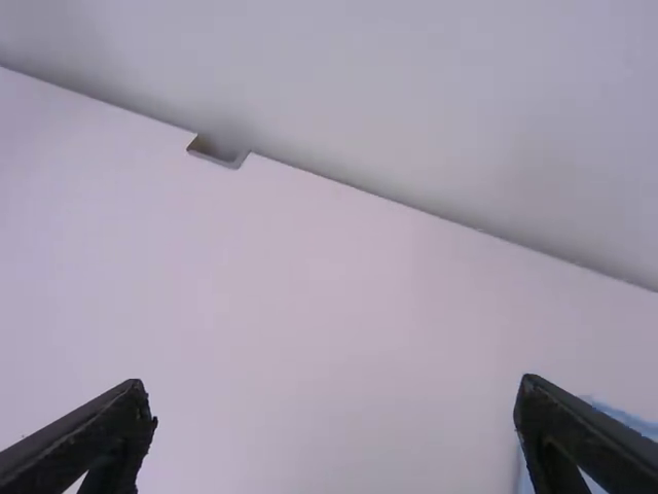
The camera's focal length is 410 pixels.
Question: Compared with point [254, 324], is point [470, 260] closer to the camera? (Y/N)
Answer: N

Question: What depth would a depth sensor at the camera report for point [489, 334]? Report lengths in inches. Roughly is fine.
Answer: 14 inches

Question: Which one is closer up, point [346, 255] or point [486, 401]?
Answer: point [486, 401]

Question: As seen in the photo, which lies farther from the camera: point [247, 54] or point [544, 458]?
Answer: point [247, 54]

